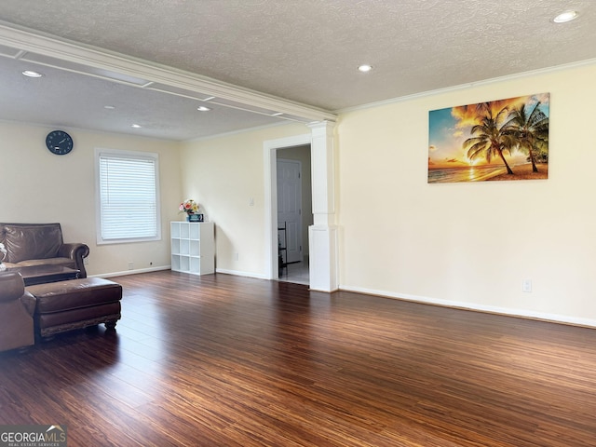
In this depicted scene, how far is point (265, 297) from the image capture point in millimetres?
5277

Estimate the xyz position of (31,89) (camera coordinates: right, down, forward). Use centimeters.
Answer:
(-278, -139, 427)

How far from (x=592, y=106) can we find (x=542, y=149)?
1.73ft

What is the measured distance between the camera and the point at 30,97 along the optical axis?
456 cm

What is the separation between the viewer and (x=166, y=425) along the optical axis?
224 centimetres

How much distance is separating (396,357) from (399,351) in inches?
5.0

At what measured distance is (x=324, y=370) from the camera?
9.65 feet

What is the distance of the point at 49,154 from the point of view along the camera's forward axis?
6.30 m

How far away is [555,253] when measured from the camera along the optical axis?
13.1ft

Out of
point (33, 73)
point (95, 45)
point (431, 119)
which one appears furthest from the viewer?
point (431, 119)

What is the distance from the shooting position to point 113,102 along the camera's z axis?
4.86 meters

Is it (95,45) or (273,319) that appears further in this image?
(273,319)

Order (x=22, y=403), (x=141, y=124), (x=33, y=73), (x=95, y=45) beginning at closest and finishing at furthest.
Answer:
(x=22, y=403) → (x=95, y=45) → (x=33, y=73) → (x=141, y=124)

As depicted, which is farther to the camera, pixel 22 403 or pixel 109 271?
pixel 109 271

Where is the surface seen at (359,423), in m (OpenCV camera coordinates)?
(0.34, 1.08, 2.22)

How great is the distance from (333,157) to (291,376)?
342cm

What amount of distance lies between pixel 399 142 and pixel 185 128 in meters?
3.49

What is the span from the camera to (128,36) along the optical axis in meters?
3.00

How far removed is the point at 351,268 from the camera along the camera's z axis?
5523mm

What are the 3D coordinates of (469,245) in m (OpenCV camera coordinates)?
(1.89, 0.24, 4.50)

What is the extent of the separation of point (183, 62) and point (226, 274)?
4.25 meters

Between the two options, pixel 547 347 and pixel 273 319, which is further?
pixel 273 319

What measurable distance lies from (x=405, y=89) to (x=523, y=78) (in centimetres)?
115
